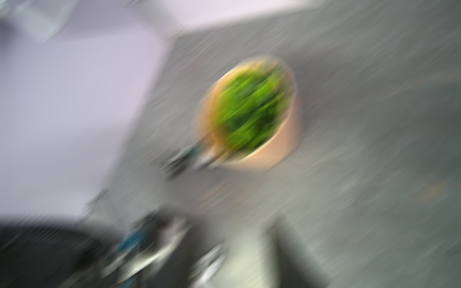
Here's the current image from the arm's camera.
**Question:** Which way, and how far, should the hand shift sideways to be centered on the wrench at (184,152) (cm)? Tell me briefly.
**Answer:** Roughly 12 centimetres to the left for the wrench at (184,152).

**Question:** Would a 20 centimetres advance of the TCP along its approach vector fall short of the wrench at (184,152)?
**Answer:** yes

